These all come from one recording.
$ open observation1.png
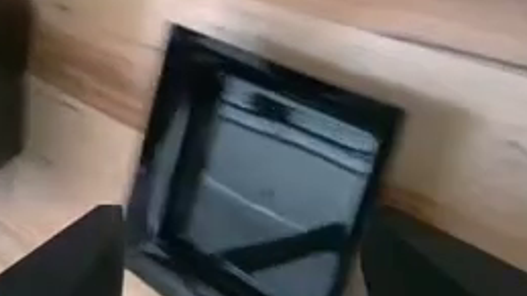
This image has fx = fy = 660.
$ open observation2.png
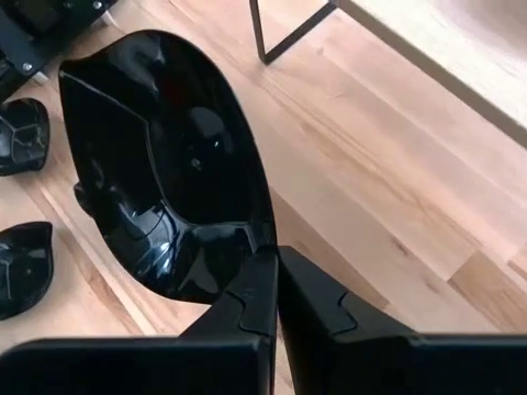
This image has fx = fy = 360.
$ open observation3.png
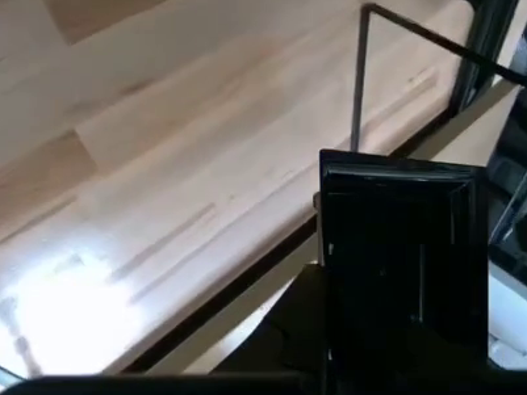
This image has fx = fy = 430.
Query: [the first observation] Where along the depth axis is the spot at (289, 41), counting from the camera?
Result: 15.2 centimeters
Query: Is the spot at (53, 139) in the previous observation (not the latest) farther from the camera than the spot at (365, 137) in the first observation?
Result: Yes
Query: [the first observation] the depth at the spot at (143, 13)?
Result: 18.1 centimeters
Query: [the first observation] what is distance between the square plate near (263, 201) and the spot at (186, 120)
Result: 2.8 centimeters
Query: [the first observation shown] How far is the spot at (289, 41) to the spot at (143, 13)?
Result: 5.0 centimeters
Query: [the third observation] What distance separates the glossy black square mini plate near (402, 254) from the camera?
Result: 11.9 centimeters
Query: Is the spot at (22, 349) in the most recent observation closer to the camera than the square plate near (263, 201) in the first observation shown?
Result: No
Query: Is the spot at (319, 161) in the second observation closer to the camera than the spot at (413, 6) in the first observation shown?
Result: No
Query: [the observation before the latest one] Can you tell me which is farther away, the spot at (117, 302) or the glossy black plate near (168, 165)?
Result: The spot at (117, 302)
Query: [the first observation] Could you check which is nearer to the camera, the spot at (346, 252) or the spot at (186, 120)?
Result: The spot at (346, 252)
